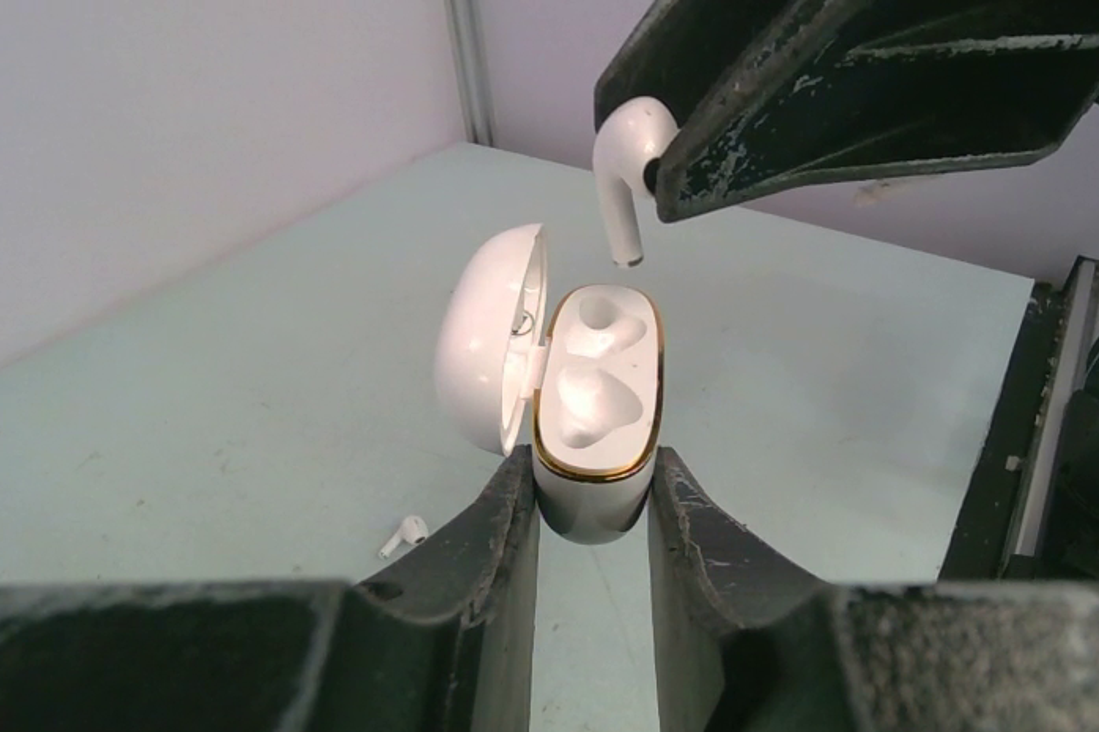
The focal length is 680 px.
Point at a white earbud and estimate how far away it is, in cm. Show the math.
Pixel: (638, 133)
Edge pixels: (607, 238), (647, 97)
Apparent span = sqrt((647 - 607)^2 + (238 - 97)^2) = 147 px
Real span: about 2.7 cm
Depth = focal length * real span / apparent span = 680 * 2.7 / 147 = 12.5 cm
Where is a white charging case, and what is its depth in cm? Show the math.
Pixel: (586, 370)
Edge pixels: (447, 312), (653, 448)
Apparent span = sqrt((653 - 447)^2 + (448 - 312)^2) = 247 px
Real span: about 4.2 cm
Depth = focal length * real span / apparent span = 680 * 4.2 / 247 = 11.6 cm
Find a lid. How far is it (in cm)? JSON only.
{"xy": [488, 345], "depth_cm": 10.9}
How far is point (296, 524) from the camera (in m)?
0.43
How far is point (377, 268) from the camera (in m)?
0.67
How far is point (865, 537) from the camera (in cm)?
40.6
